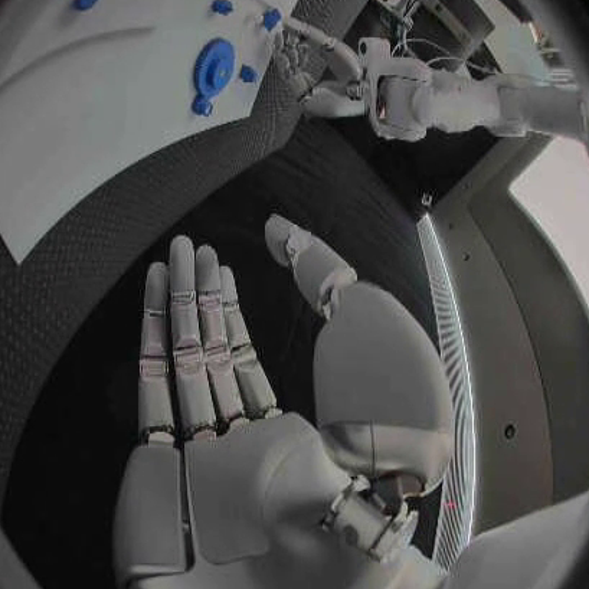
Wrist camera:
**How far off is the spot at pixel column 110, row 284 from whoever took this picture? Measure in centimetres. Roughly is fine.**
It's roughly 19cm from the lens.

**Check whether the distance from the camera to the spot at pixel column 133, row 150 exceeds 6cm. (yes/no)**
Yes.

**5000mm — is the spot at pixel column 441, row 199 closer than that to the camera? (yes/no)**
Yes.

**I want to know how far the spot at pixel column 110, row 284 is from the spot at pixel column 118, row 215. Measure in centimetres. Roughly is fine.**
Just about 9cm.

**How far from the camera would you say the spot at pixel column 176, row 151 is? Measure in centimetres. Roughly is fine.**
Roughly 20cm.

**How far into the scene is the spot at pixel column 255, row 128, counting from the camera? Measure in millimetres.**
It's roughly 377mm from the lens.

